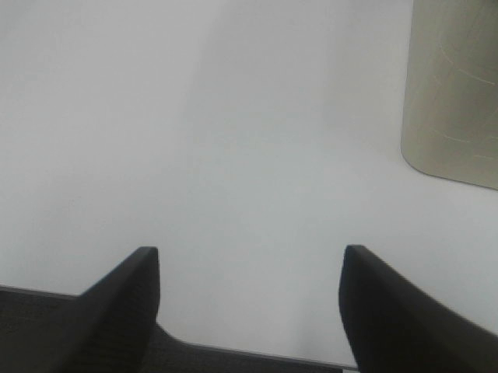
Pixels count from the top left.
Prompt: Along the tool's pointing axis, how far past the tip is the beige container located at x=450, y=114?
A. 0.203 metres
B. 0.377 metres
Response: A

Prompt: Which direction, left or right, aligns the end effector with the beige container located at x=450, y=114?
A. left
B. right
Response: B

